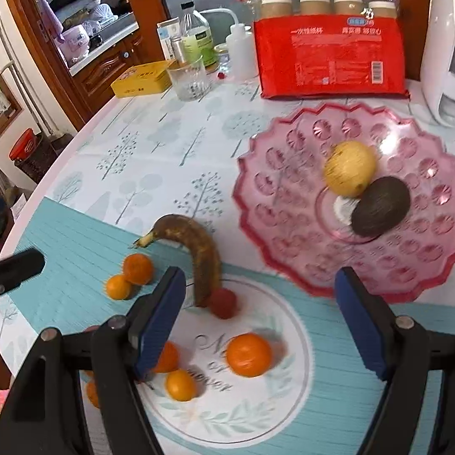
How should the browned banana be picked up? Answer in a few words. Gently, so it isn't squashed
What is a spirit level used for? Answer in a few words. Checking that a surface is level
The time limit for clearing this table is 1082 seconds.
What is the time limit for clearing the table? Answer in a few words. 1082 seconds
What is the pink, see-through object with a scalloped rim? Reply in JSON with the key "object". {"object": "bowl"}
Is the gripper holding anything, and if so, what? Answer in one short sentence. The gripper is open and isn't holding anything.
